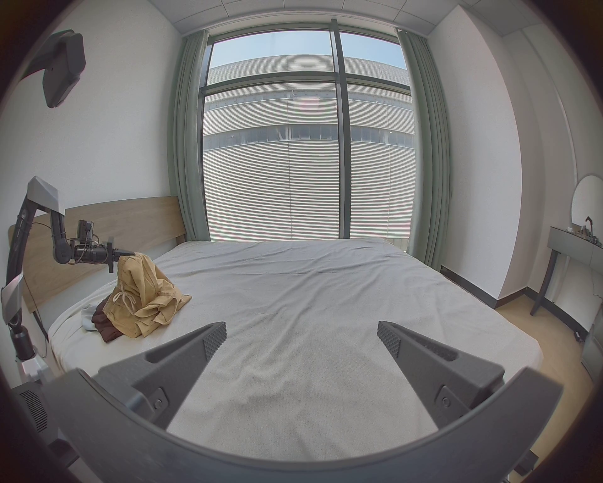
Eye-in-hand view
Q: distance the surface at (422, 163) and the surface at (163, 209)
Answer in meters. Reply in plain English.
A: From the surface at (422, 163) to the surface at (163, 209) it is 2.40 metres.
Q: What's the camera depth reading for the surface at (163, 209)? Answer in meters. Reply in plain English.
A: In this image, the depth of the surface at (163, 209) is roughly 1.17 metres.
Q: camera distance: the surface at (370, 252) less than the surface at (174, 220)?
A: yes
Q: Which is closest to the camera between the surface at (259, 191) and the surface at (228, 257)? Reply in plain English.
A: The surface at (259, 191) and the surface at (228, 257) differ in depth, and the closer of them is the surface at (228, 257).
